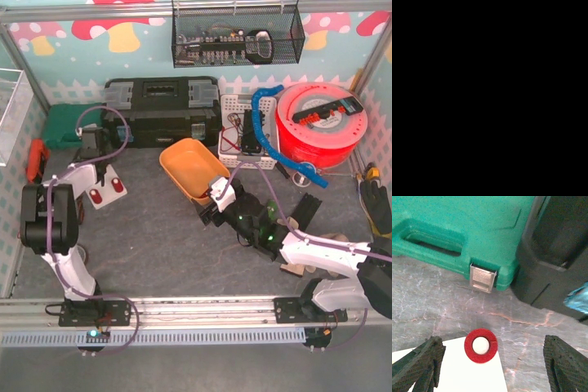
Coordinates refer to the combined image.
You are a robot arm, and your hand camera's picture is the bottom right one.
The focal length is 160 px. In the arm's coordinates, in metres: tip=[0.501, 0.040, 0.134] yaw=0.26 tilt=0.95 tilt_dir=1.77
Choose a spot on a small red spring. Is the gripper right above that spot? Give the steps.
Small red spring: at (480, 346)
Going straight down, the gripper lands at: (491, 360)
Error right in the picture ≈ -0.009 m
Error up in the picture ≈ 0.012 m
Picture right, in the arm's axes = (cos(yaw), sin(yaw)) = (cos(0.26), sin(0.26)) = (0.966, 0.257)
Picture up, in the arm's axes = (-sin(yaw), cos(yaw)) = (-0.257, 0.966)
Move = error right × picture right + error up × picture up = -0.009 × (0.966, 0.257) + 0.012 × (-0.257, 0.966) = (-0.012, 0.009) m
Target = tip + move = (0.501, 0.040) + (-0.012, 0.009) = (0.489, 0.049) m
Length of the move = √((-0.012)² + 0.009²) = 0.015 m
Lined up (within 0.02 m)? 0.015 < 0.02, so yes
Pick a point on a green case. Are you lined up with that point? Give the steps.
Green case: at (443, 220)
Going straight down, the gripper lands at: (491, 360)
Error right in the picture ≈ -0.067 m
Error up in the picture ≈ 0.175 m
Picture right, in the arm's axes = (cos(yaw), sin(yaw)) = (cos(0.26), sin(0.26)) = (0.966, 0.257)
Picture up, in the arm's axes = (-sin(yaw), cos(yaw)) = (-0.257, 0.966)
Move = error right × picture right + error up × picture up = -0.067 × (0.966, 0.257) + 0.175 × (-0.257, 0.966) = (-0.110, 0.152) m
Target = tip + move = (0.501, 0.040) + (-0.110, 0.152) = (0.391, 0.192) m
Length of the move = √((-0.110)² + 0.152²) = 0.188 m
Lined up (within 0.02 m)? 0.188 ≥ 0.02, so no
